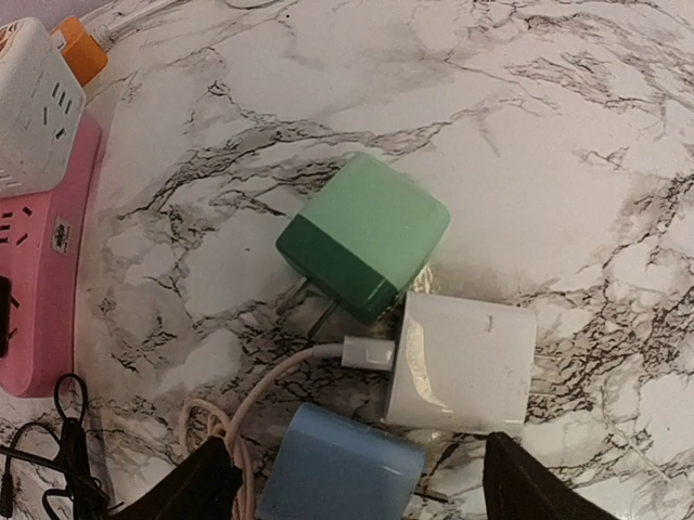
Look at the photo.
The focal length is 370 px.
> The white power strip at [56, 116] would fall on which page of a book spread, right or left, if the image is printed mirrored?
(a) right
(b) left
(a)
> If y increases upward from the bottom of the image, is the y of the white power strip at [56, 116] minus the y of the pink power strip at [41, 222] negative or positive?
(a) negative
(b) positive
(b)
